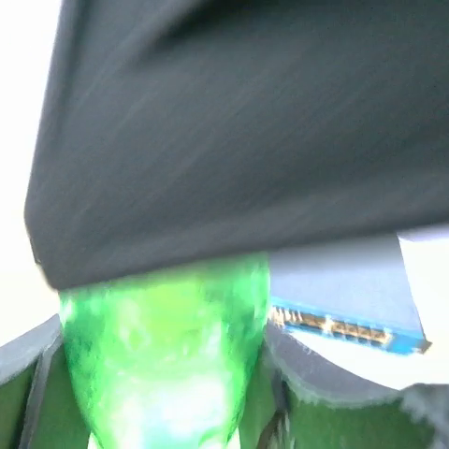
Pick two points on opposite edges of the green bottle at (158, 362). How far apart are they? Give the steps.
True size ~ 4.4 cm
Edges: (71, 374), (258, 349)
Apparent size = sqrt((258 - 71)**2 + (374 - 349)**2) = 189 px
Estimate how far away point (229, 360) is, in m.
0.088
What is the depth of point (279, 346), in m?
0.090
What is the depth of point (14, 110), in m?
0.585
